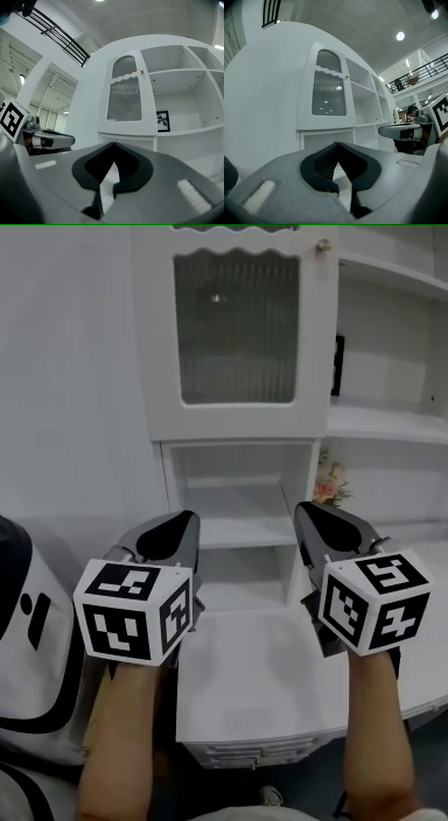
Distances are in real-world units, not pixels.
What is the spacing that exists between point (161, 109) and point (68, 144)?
1.866 feet

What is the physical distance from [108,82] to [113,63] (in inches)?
8.08

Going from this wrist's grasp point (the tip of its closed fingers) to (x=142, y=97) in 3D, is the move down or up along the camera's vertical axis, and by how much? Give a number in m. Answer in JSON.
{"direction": "up", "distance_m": 0.113}

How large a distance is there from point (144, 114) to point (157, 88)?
30.4 cm

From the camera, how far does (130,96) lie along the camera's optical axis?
0.317 meters

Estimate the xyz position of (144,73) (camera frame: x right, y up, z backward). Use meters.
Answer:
(0.171, 0.207, -0.298)

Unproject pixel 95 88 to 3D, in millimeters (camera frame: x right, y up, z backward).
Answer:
(-241, 356, -938)

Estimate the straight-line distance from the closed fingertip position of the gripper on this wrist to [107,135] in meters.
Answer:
0.235

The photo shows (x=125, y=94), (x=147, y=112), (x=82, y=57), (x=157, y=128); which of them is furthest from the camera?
(x=82, y=57)

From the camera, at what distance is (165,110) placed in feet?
1.324

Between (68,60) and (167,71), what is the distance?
1.832 metres

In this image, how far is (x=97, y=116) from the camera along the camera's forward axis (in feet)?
2.443

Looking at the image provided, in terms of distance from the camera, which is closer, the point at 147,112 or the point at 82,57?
the point at 147,112

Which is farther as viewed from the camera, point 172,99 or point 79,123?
point 79,123

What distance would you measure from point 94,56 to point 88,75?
875 millimetres

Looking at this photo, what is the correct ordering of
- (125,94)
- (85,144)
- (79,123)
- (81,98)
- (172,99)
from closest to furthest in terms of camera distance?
(125,94) < (172,99) < (85,144) < (79,123) < (81,98)

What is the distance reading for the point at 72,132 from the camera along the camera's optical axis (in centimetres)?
94.8

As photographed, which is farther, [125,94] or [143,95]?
[125,94]

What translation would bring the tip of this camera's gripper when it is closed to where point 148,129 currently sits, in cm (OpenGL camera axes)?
(14.2, -1.8, -11.6)

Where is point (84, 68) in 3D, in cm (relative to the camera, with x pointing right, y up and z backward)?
(-80.2, 123.5, -159.4)

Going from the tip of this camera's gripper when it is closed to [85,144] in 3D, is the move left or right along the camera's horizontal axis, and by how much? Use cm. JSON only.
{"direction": "left", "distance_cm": 32.8}

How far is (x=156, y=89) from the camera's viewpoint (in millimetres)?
405

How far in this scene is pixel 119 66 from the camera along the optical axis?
42.3 cm

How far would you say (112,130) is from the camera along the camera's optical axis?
12.13 inches

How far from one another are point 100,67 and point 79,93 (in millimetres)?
643

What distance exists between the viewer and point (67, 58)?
3.567 feet

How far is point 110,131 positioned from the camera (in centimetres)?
31.2
